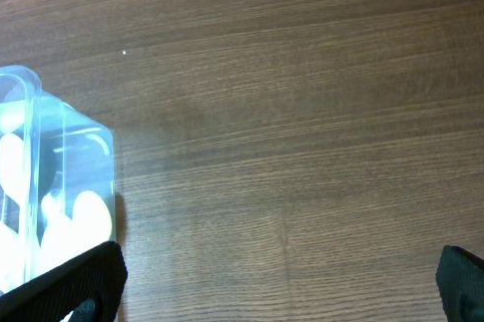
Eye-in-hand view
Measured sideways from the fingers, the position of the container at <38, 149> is 15.5cm left.
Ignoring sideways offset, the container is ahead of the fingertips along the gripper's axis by 11.0cm.
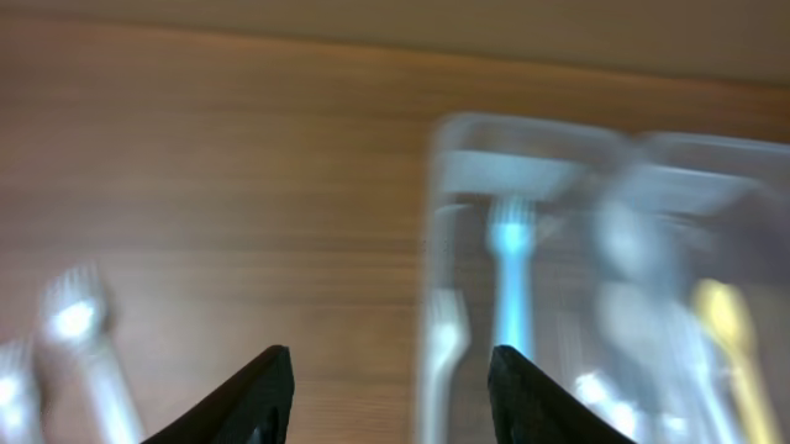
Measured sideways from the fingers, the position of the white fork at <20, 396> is 24.8cm left.
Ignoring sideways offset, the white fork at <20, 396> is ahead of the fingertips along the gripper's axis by 11.5cm.
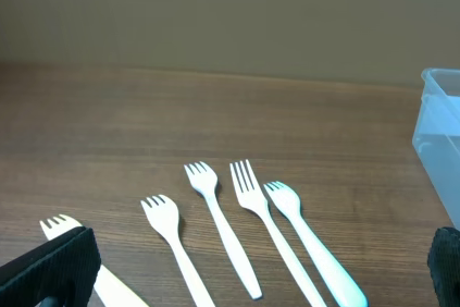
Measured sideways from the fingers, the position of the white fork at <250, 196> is 1.6cm left.
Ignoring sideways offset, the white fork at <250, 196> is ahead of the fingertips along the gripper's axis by 21.3cm.
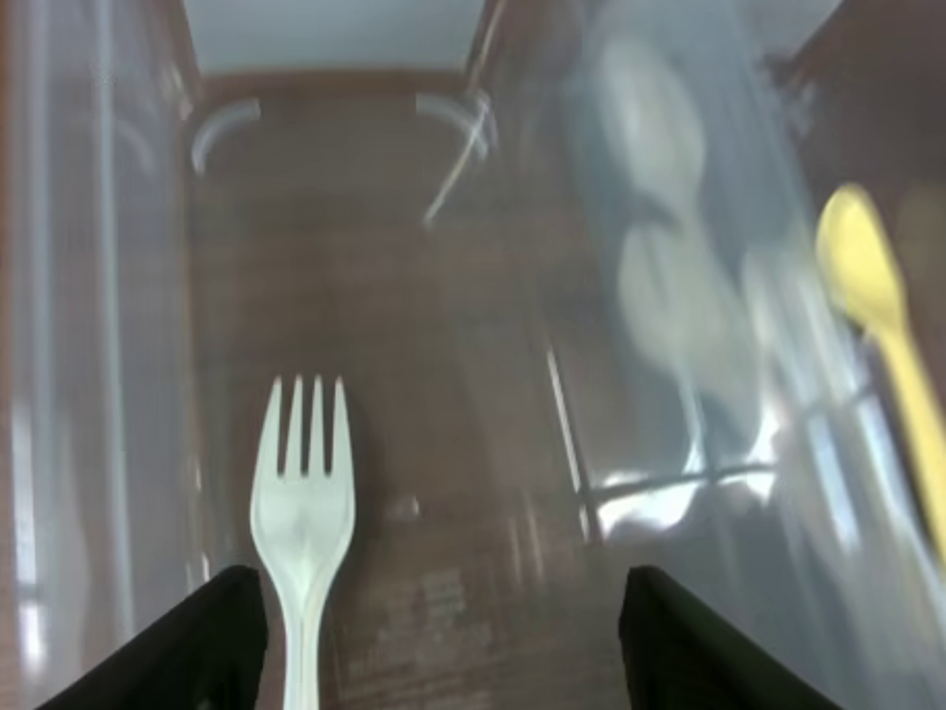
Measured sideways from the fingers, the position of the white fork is 4.1cm left.
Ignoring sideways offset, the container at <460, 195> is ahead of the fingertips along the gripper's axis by 16.6cm.
